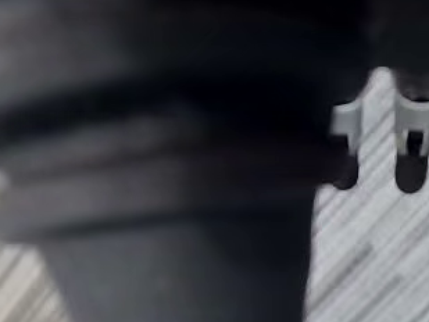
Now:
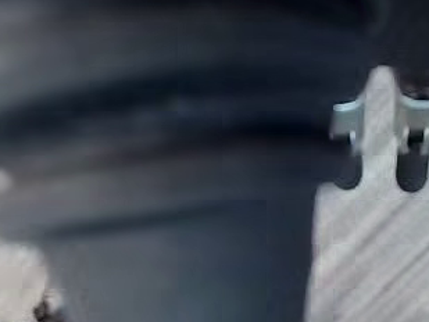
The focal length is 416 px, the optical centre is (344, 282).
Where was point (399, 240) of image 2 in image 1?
hidden
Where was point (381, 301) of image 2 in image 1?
hidden
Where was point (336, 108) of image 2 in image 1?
on the gripper
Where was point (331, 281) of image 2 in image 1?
hidden
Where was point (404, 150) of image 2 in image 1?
on the gripper
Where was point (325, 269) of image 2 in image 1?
hidden
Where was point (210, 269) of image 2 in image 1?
on the gripper
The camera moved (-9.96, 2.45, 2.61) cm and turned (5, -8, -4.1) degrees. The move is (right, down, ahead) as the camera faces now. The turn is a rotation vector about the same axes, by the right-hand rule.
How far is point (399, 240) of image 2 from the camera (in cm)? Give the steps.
In image 1: hidden, so can't triangulate
Estimated depth ~ 67.5 cm
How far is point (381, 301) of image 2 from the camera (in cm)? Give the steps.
In image 1: hidden, so can't triangulate
Estimated depth ~ 67.1 cm
